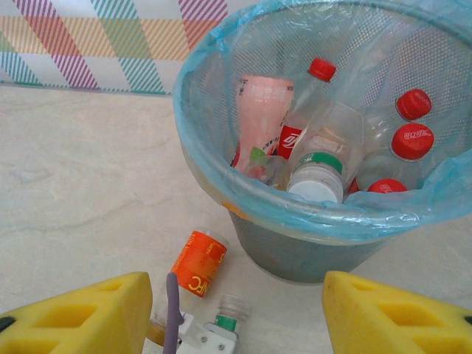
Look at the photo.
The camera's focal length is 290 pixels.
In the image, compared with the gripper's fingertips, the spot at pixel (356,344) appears lower.
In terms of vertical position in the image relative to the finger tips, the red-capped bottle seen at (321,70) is further up.
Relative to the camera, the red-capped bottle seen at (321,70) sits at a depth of 347 mm.
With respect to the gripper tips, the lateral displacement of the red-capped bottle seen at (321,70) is 104 mm to the right.
